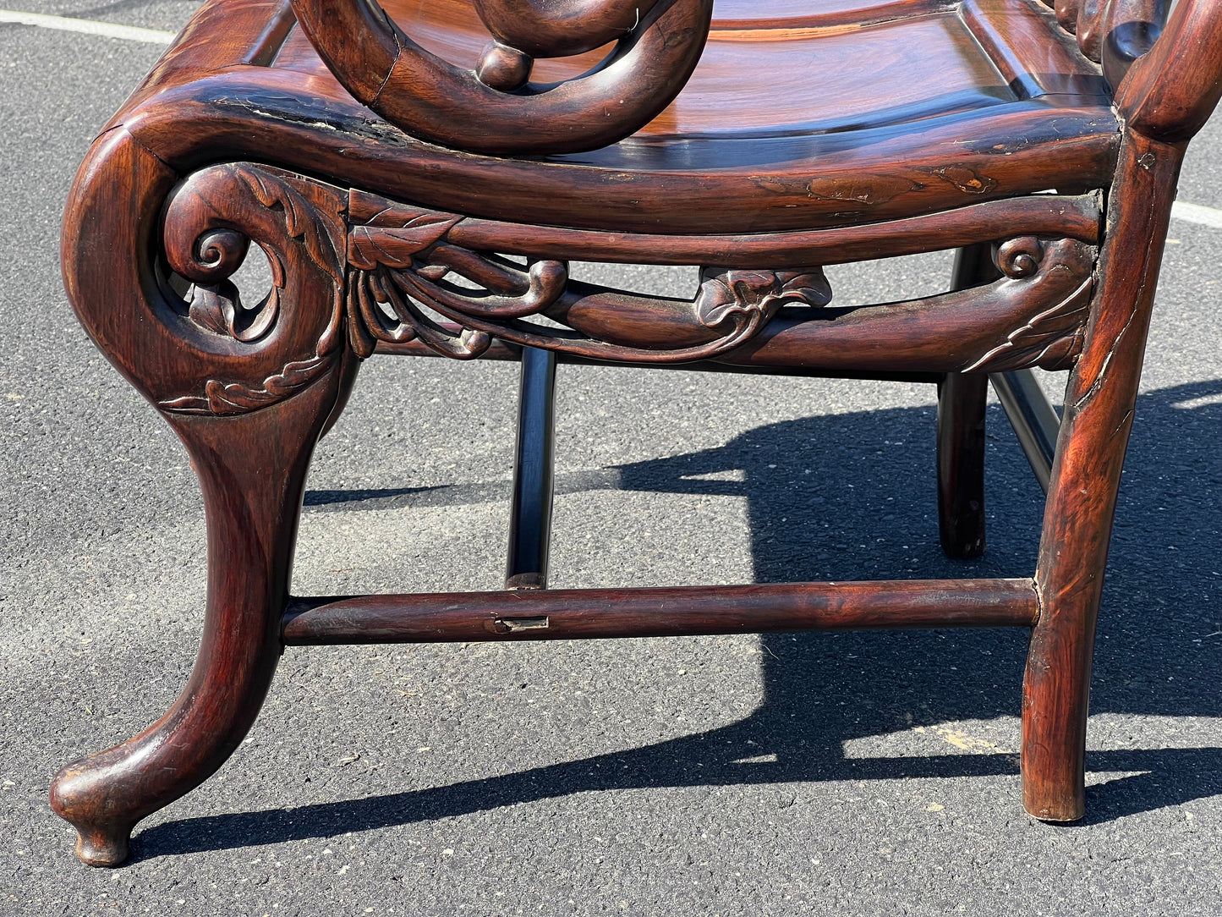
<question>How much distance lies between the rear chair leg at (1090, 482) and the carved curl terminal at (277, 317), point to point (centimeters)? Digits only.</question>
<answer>49.1</answer>
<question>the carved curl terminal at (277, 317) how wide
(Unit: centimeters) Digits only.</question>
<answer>13.4</answer>
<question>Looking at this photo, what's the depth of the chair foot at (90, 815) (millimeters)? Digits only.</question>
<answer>1241</answer>
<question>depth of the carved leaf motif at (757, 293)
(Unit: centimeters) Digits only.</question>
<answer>114.1</answer>
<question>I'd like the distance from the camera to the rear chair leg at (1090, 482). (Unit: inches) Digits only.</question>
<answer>47.2</answer>
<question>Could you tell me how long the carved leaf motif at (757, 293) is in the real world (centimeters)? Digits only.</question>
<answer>7.6</answer>
